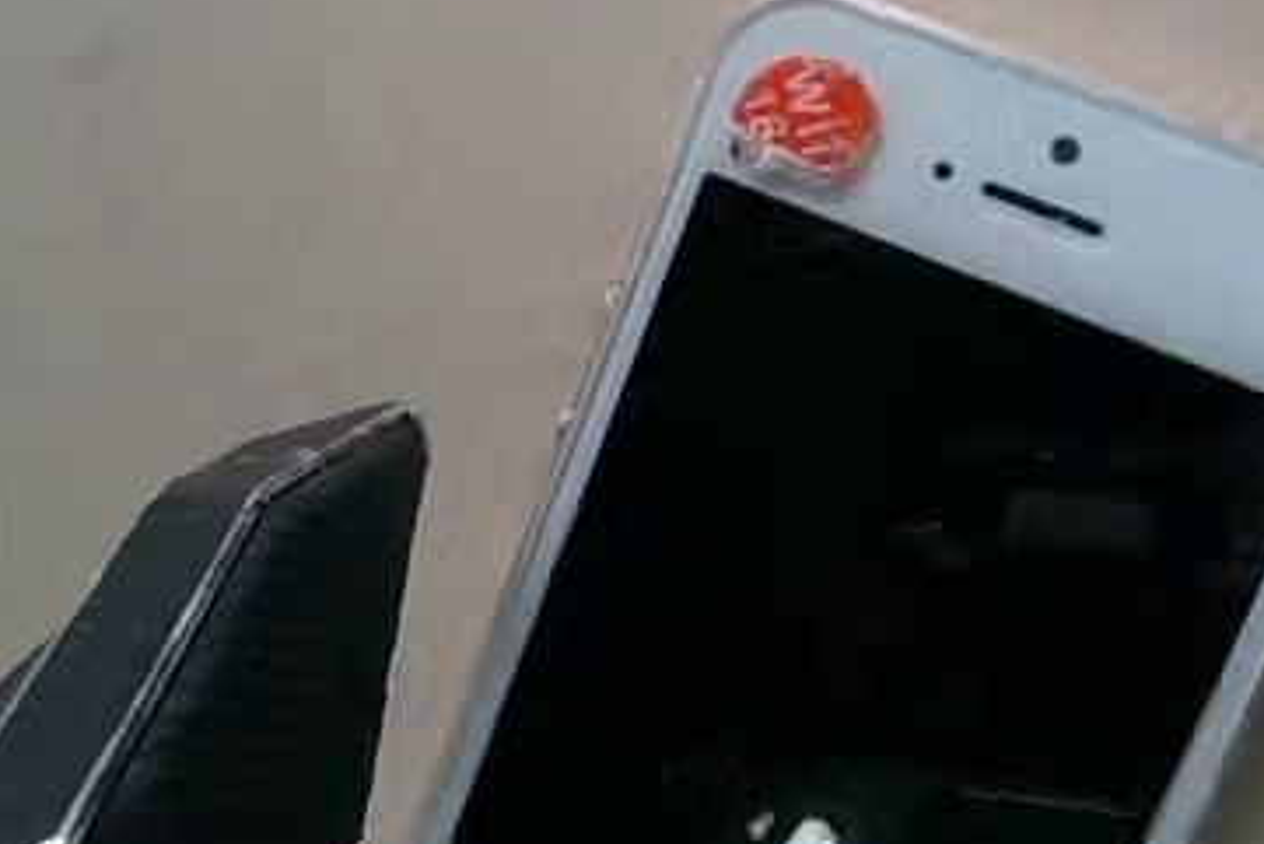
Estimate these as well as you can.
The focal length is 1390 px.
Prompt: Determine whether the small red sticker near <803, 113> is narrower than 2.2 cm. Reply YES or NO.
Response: YES

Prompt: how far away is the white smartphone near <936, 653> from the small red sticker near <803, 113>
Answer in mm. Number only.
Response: 43

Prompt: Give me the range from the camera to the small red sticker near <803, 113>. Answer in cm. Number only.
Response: 11.0

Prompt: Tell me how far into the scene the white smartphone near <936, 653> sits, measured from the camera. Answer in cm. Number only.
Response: 10.4

